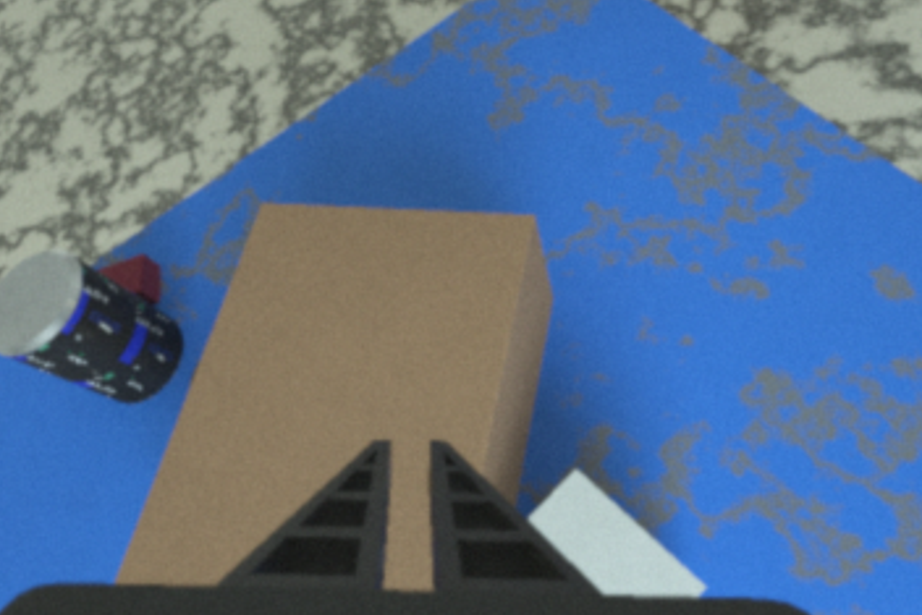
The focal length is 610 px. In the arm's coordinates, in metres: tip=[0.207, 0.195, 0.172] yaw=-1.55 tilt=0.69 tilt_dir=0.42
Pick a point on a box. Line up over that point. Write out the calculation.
Box: at (347, 375)
Going straight down, the gripper lands at: (521, 537)
Gap right in the picture ≈ -0.068 m
Gap up in the picture ≈ 0.066 m
Picture right, in the arm's axes = (cos(yaw), sin(yaw)) = (cos(-1.55), sin(-1.55)) = (0.021, -1.000)
Picture up, in the arm's axes = (-sin(yaw), cos(yaw)) = (1.000, 0.021)
Move = gap right × picture right + gap up × picture up = -0.068 × (0.021, -1.000) + 0.066 × (1.000, 0.021) = (0.065, 0.069) m
Goal = tip + move = (0.207, 0.195) + (0.065, 0.069) = (0.272, 0.264) m
Length of the move = √(0.065² + 0.069²) = 0.095 m
Lined up before moving (within 0.02 m)? 0.095 ≥ 0.02, so no
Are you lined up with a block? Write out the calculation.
Block: at (608, 543)
Going straight down, the gripper lands at: (521, 537)
Gap right in the picture ≈ 0.046 m
Gap up in the picture ≈ -0.009 m
Picture right, in the arm's axes = (cos(yaw), sin(yaw)) = (cos(-1.55), sin(-1.55)) = (0.021, -1.000)
Picture up, in the arm's axes = (-sin(yaw), cos(yaw)) = (1.000, 0.021)
Move = gap right × picture right + gap up × picture up = 0.046 × (0.021, -1.000) + (-0.009) × (1.000, 0.021) = (-0.008, -0.046) m
Goal = tip + move = (0.207, 0.195) + (-0.008, -0.046) = (0.199, 0.149) m
Length of the move = √((-0.008)² + (-0.046)²) = 0.047 m
Lined up (within 0.02 m)? 0.047 ≥ 0.02, so no
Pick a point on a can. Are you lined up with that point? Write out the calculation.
Can: at (82, 328)
Going straight down, the gripper lands at: (521, 537)
Gap right in the picture ≈ -0.249 m
Gap up in the picture ≈ 0.114 m
Picture right, in the arm's axes = (cos(yaw), sin(yaw)) = (cos(-1.55), sin(-1.55)) = (0.021, -1.000)
Picture up, in the arm's axes = (-sin(yaw), cos(yaw)) = (1.000, 0.021)
Move = gap right × picture right + gap up × picture up = -0.249 × (0.021, -1.000) + 0.114 × (1.000, 0.021) = (0.109, 0.251) m
Goal = tip + move = (0.207, 0.195) + (0.109, 0.251) = (0.316, 0.446) m
Length of the move = √(0.109² + 0.251²) = 0.274 m
Lined up (within 0.02 m)? 0.274 ≥ 0.02, so no
